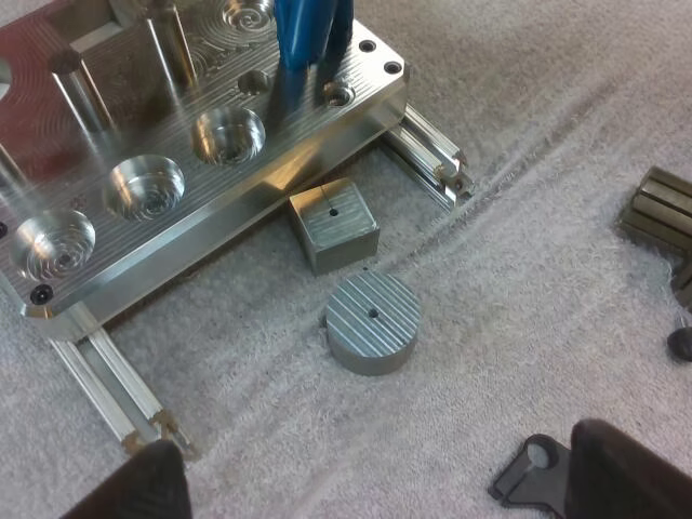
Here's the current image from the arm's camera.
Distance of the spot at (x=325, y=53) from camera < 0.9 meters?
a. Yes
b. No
a. Yes

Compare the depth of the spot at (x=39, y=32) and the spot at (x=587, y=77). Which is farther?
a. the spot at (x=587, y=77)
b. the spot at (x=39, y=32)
a. the spot at (x=587, y=77)

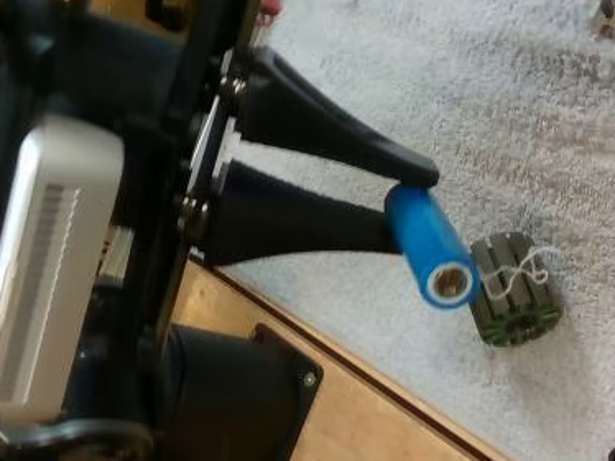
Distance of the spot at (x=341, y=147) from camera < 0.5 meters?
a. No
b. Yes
b. Yes

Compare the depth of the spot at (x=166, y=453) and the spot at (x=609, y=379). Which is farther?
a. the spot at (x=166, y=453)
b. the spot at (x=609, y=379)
a. the spot at (x=166, y=453)

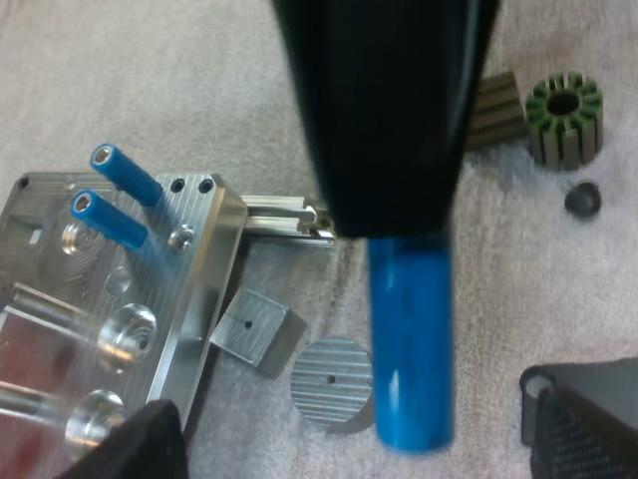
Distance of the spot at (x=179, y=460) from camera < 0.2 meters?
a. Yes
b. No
a. Yes

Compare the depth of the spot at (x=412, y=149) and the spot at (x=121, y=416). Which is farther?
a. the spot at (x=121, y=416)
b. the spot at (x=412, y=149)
a. the spot at (x=121, y=416)

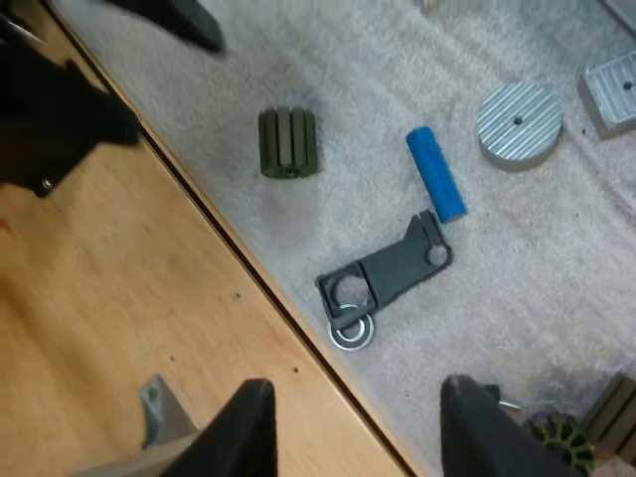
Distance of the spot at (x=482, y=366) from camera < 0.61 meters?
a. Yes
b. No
a. Yes

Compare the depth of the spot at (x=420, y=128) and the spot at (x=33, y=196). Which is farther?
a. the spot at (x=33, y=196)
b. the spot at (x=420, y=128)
a. the spot at (x=33, y=196)

